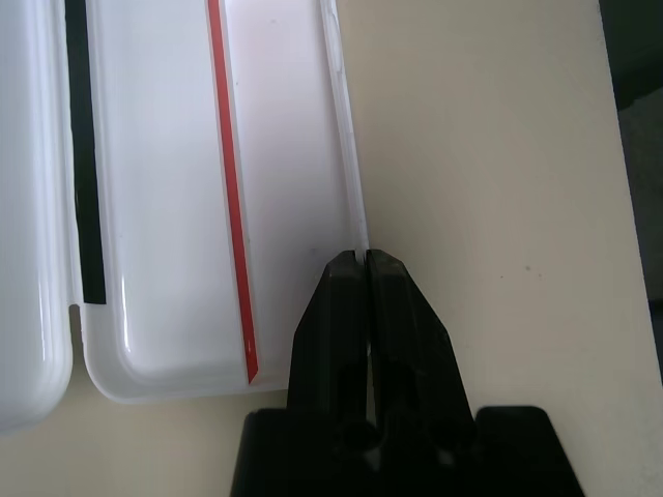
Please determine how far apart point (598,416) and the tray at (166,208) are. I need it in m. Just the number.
0.134
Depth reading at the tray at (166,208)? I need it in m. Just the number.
0.121
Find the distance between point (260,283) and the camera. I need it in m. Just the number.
0.120
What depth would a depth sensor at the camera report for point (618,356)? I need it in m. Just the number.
0.109
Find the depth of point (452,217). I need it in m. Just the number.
0.120
